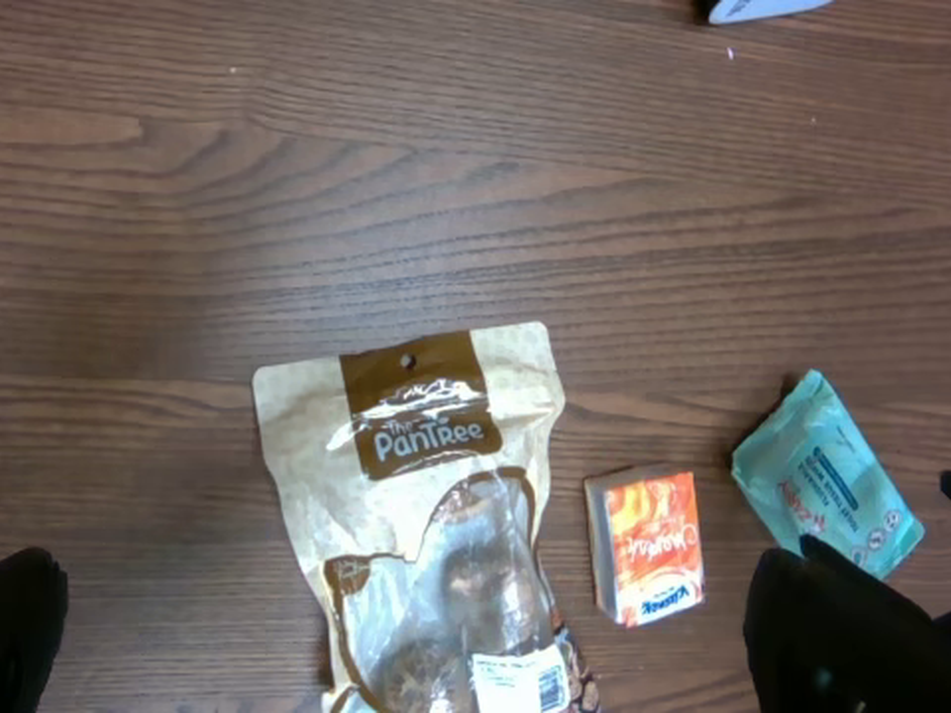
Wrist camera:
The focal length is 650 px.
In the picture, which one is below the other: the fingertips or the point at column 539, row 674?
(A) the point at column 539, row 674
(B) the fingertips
A
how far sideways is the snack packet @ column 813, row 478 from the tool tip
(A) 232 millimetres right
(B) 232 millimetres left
A
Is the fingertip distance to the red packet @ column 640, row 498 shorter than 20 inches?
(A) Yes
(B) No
A
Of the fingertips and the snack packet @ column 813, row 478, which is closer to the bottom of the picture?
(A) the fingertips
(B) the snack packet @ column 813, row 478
A
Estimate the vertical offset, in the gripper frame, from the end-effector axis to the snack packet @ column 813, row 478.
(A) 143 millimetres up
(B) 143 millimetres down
B
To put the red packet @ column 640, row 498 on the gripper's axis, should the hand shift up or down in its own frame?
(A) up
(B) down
B
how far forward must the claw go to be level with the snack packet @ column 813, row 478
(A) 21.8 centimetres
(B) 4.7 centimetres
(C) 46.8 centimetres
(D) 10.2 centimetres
A
